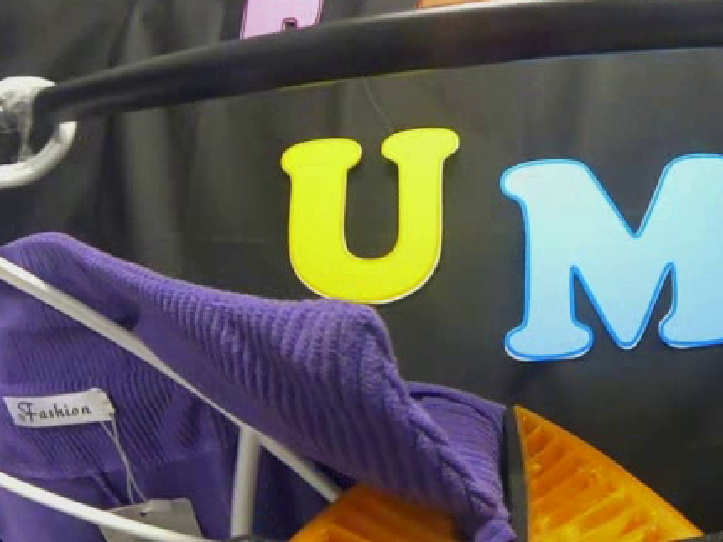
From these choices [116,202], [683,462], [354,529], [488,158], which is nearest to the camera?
[354,529]

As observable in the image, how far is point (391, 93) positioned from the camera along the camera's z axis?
0.858 metres

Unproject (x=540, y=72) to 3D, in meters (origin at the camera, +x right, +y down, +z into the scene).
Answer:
(0.274, -0.347, 0.747)

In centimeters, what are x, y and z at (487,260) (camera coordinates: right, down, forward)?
(17.7, -1.4, 74.8)

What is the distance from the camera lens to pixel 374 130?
0.860 m

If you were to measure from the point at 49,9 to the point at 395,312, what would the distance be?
3.635 feet

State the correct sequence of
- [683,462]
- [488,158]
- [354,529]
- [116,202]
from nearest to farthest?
1. [354,529]
2. [683,462]
3. [488,158]
4. [116,202]

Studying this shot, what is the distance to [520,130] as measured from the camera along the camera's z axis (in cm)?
75.1

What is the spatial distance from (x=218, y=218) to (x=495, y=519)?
0.925 m

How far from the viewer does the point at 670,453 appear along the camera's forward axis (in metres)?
0.608

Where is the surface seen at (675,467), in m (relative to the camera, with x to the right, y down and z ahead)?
(0.395, 0.330, 0.604)

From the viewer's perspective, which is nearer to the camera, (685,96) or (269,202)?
(685,96)

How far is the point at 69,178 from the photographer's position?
1024 millimetres

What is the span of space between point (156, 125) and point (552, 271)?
830 mm

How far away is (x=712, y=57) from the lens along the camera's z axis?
0.624m

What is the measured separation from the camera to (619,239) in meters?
0.666

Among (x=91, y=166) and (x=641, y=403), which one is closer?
(x=641, y=403)

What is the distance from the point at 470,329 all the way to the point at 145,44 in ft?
3.381

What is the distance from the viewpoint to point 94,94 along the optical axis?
6.63 inches

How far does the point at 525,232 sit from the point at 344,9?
0.604 meters

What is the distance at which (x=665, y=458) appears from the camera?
61.1 cm

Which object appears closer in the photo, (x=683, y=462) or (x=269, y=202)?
(x=683, y=462)

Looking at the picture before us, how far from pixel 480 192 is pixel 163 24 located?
0.903 metres
